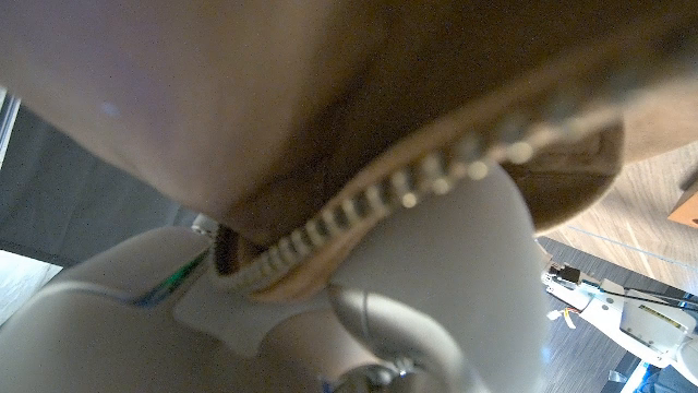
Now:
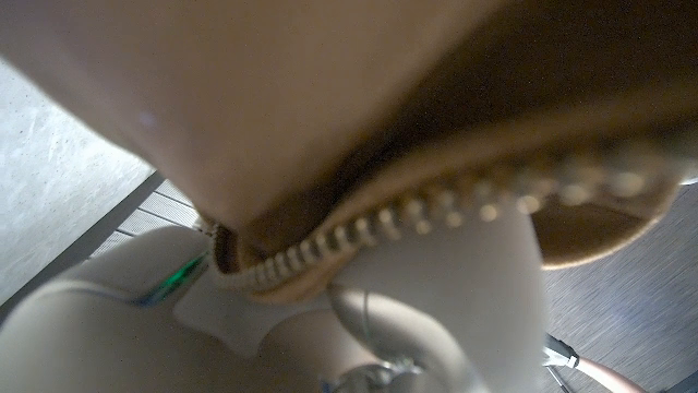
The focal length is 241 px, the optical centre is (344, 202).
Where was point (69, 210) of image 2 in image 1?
out of view
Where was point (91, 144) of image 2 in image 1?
out of view
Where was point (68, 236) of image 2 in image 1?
out of view
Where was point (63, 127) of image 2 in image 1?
out of view
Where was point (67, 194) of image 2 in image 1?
out of view
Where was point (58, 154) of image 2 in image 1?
out of view
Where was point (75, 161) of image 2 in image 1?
out of view
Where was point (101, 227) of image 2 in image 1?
out of view
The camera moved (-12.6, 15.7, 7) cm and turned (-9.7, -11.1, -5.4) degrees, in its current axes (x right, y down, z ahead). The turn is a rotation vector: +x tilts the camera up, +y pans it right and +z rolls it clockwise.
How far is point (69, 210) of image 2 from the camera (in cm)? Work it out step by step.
Same point in image 1: out of view, so can't triangulate
Estimated depth ~ 100.4 cm
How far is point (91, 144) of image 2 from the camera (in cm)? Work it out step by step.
Same point in image 1: out of view, so can't triangulate
Estimated depth ~ 91.5 cm
